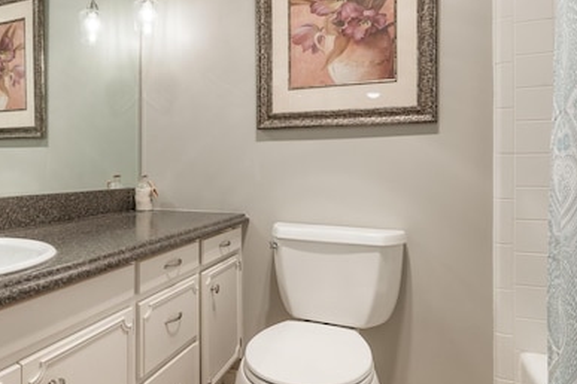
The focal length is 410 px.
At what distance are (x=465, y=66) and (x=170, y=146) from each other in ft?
4.32

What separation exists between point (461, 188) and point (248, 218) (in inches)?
34.3

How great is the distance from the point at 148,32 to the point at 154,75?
0.21m

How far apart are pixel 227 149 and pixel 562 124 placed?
140 cm

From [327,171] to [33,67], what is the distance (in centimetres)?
126

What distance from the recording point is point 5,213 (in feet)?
4.30

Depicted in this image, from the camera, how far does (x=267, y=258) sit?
74.6 inches

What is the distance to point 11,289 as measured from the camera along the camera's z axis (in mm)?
749

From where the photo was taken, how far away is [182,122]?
1962 millimetres

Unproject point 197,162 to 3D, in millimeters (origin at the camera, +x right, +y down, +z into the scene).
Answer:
(-447, -144, 1954)

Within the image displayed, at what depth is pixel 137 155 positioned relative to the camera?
79.8 inches

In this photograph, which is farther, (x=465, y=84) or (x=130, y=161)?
(x=130, y=161)

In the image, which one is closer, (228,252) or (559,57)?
(559,57)

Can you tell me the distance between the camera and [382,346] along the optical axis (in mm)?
1801

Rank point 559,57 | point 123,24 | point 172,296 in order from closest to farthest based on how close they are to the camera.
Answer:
1. point 559,57
2. point 172,296
3. point 123,24

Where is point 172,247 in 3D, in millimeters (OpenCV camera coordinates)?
(-379, 178, 1305)

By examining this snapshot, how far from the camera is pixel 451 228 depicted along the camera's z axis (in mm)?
1696

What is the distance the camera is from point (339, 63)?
1727 mm

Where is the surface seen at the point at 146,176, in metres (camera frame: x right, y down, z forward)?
(-0.73, -0.08, 2.03)

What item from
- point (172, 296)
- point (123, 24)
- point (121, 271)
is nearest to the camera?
point (121, 271)

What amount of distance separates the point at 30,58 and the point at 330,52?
120 centimetres

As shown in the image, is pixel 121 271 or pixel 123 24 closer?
pixel 121 271

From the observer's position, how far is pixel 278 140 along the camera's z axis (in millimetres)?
1839
